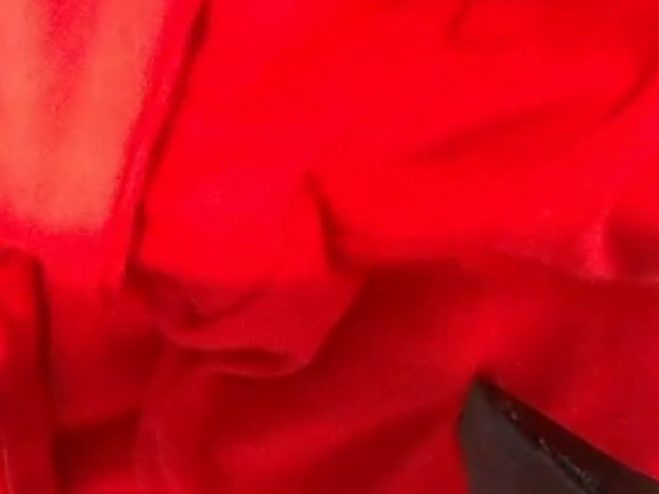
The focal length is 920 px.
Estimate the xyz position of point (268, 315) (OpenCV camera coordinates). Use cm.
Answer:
(-0.9, 1.0, 13.5)

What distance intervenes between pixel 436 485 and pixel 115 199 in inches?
2.64

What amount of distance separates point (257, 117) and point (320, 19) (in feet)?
0.05

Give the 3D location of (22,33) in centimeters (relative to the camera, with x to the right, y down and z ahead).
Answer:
(-4.5, -3.1, 13.1)

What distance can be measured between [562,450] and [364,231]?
0.04 m

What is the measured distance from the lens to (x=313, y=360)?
140 mm

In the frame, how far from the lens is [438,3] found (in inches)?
5.10

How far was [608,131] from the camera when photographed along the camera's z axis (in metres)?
0.13

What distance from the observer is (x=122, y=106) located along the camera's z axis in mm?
131

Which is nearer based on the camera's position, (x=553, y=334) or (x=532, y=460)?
(x=532, y=460)

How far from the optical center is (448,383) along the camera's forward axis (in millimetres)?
141

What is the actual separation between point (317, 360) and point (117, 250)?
35 mm

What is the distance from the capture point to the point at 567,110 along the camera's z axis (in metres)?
0.13

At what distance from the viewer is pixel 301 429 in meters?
0.14

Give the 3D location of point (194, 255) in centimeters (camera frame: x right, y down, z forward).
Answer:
(-2.0, 0.1, 13.2)

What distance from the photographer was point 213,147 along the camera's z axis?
13.2 cm

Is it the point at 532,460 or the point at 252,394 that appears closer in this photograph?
the point at 532,460

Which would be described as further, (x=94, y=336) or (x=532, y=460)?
(x=94, y=336)

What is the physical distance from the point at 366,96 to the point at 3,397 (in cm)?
7.5

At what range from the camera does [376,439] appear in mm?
143

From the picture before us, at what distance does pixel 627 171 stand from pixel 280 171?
4.7cm
